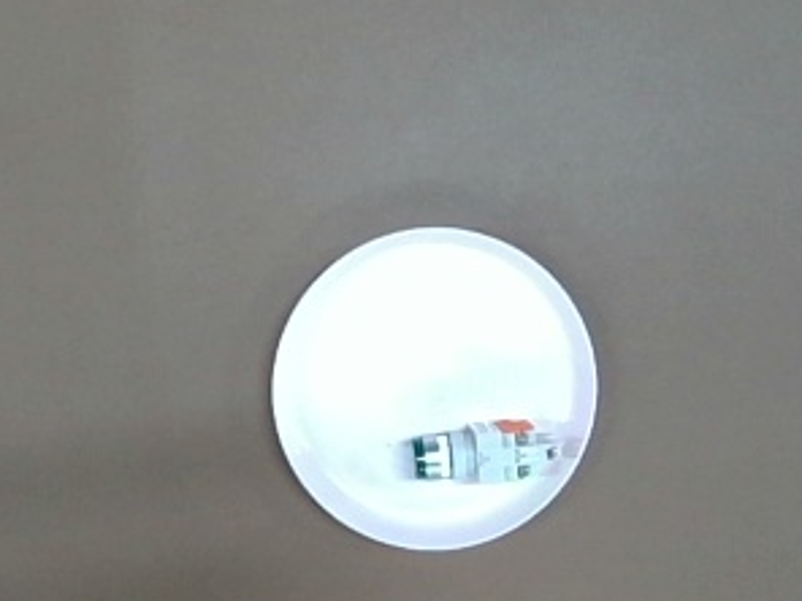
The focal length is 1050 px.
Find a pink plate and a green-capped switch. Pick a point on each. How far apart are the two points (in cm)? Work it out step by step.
Pink plate: pixel (394, 339), depth ≈ 60.7 cm
Green-capped switch: pixel (486, 456), depth ≈ 58.1 cm
Gap across the image ≈ 8.2 cm
Depth gap = 60.7 − 58.1 = 2.6 cm
Total distance = √(gap across the image² + depth gap²) = √(8.2² + 2.6²) = 8.6 cm
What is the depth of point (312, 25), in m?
0.591
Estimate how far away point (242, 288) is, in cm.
60.7
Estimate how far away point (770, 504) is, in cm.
62.0
